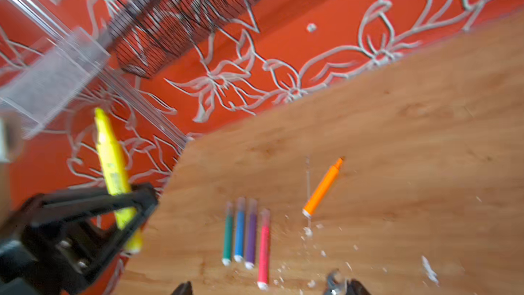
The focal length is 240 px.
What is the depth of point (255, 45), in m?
0.625
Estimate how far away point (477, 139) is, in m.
0.345
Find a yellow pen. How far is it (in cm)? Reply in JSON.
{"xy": [111, 155], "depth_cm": 19.6}
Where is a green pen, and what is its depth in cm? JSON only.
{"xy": [230, 210], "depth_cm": 55.6}
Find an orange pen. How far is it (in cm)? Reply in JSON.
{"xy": [332, 172], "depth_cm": 44.3}
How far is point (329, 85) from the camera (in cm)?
64.9
